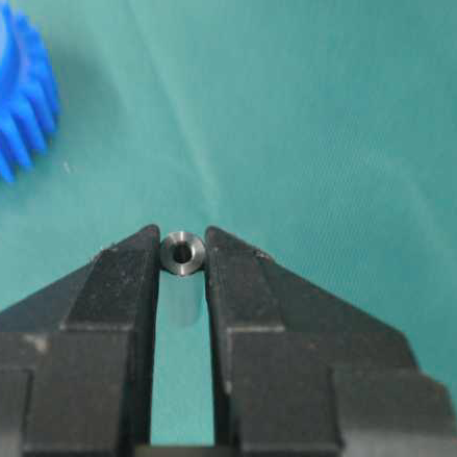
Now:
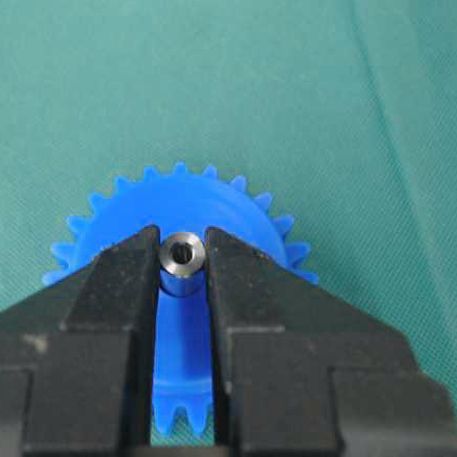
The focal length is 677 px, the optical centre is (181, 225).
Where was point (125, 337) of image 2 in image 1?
on the gripper
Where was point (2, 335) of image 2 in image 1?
on the gripper
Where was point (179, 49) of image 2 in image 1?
out of view
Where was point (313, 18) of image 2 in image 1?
out of view
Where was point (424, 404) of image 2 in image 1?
on the gripper
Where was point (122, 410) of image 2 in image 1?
on the gripper
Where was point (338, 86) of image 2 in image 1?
out of view
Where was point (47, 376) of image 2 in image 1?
on the gripper
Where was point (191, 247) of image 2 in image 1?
moved
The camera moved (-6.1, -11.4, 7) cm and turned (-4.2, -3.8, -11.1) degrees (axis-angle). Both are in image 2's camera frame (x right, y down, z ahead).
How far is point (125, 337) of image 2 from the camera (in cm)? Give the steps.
In image 1: it moves with the camera, so can't triangulate
Estimated depth ≈ 9.6 cm
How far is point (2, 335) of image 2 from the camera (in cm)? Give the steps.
In image 1: it moves with the camera, so can't triangulate
Estimated depth ≈ 9.2 cm
